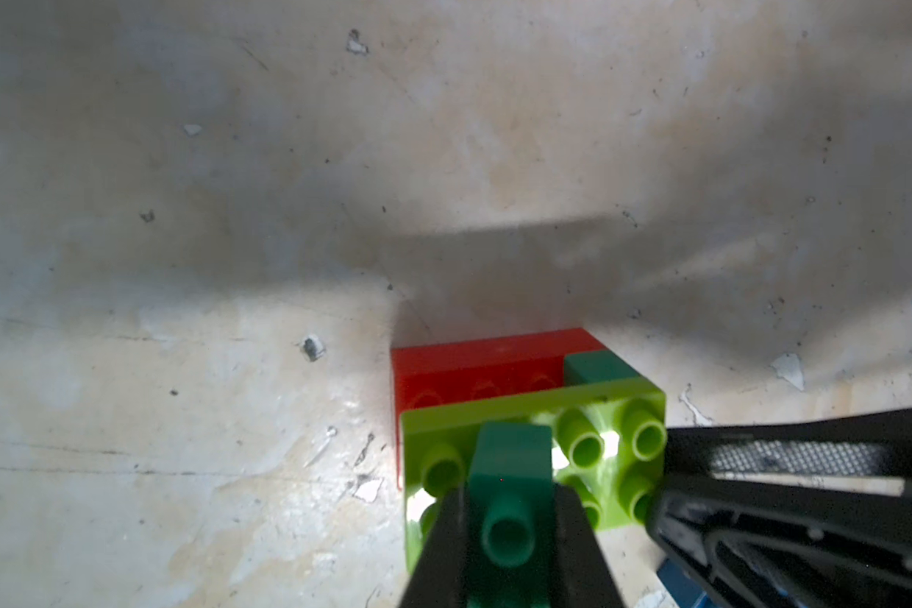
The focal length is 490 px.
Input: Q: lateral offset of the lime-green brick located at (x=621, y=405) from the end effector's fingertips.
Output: right by 0.024 meters
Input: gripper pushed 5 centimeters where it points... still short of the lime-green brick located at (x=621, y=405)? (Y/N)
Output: N
